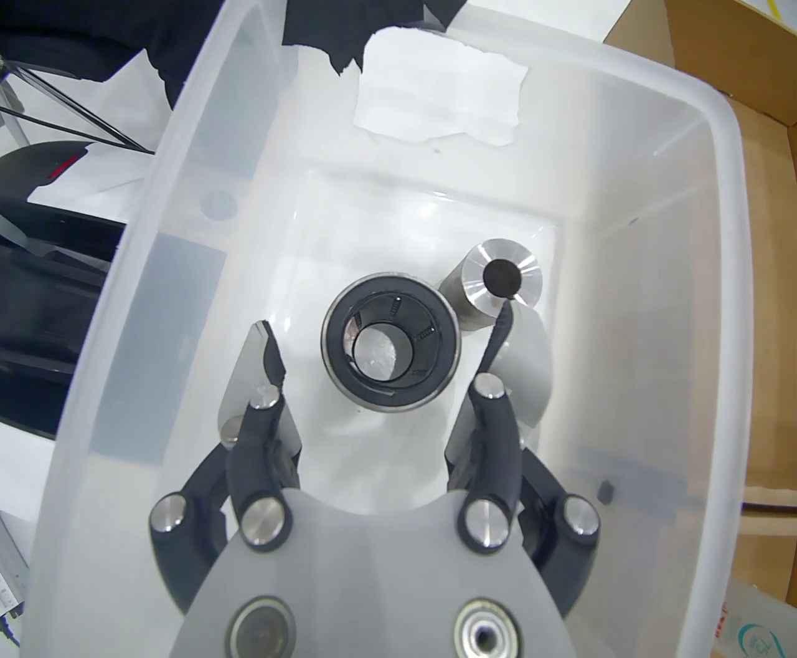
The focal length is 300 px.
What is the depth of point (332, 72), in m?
0.128
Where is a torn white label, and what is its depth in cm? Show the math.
Pixel: (424, 85)
Edges: (361, 75), (519, 105)
Apparent span = √((519 − 361)² + (105 − 75)²) = 161 px
True span ≈ 7.0 cm
Distance = focal length × true span ÷ apparent span = 300 × 7.0 ÷ 161 = 13.0 cm
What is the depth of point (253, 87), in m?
0.117
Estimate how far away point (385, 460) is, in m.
0.167
